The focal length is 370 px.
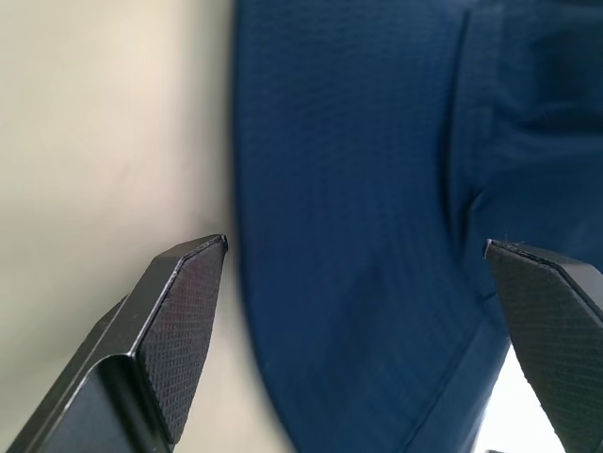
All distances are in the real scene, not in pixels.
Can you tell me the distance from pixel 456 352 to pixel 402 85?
0.12 meters

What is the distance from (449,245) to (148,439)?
0.14 m

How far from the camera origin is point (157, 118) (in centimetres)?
9.7

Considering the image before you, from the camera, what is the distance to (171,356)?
0.217 feet

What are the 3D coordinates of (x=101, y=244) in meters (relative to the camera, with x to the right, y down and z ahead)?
(-0.047, 0.004, 0.088)

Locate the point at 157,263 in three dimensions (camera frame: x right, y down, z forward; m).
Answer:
(-0.027, 0.007, 0.073)

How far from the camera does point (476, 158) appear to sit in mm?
183

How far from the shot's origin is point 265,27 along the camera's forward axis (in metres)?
0.10

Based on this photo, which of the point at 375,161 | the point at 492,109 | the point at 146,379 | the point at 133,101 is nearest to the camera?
the point at 146,379

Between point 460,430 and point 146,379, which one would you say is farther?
point 460,430

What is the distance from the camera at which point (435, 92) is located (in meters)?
0.15

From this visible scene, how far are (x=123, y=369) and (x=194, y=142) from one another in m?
0.07

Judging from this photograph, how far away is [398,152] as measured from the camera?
0.14m

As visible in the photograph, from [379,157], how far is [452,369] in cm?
10.3

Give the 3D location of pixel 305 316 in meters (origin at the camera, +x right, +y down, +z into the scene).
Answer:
(0.003, 0.030, 0.124)

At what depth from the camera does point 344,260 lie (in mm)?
123

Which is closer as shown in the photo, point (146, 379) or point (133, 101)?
point (146, 379)

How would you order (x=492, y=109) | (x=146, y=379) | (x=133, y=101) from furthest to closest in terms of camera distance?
(x=492, y=109) > (x=133, y=101) > (x=146, y=379)

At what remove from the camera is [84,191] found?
8.5cm

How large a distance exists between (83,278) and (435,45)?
0.481 feet

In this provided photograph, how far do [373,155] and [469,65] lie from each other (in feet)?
0.25

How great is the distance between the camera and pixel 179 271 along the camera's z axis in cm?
7.2
